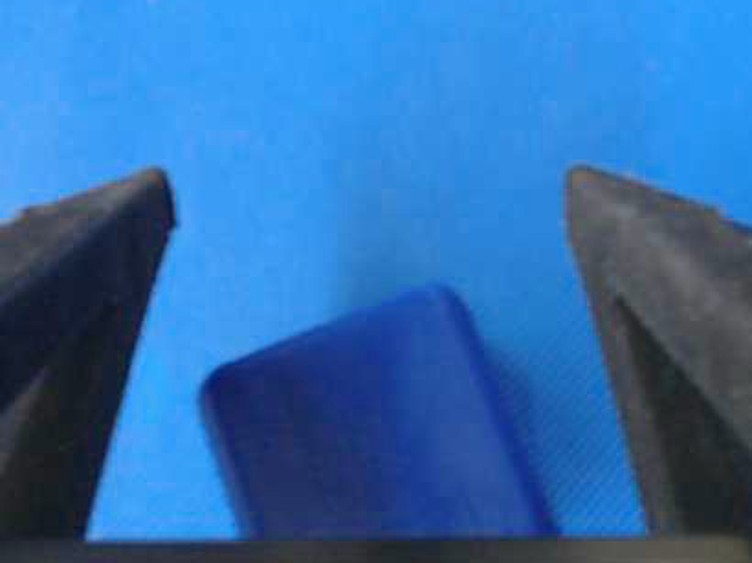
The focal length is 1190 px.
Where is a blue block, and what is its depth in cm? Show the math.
Position in the image: (378, 426)
Edge pixels: (230, 497), (509, 404)
Apparent size = sqrt((509 - 230)**2 + (497 - 404)**2) = 294 px
Actual size ~ 3.7 cm
Depth = focal length * actual size / apparent size = 1190 * 3.7 / 294 = 15.0 cm
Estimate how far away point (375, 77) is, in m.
0.21
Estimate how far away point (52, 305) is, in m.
0.11
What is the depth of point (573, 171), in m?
0.15
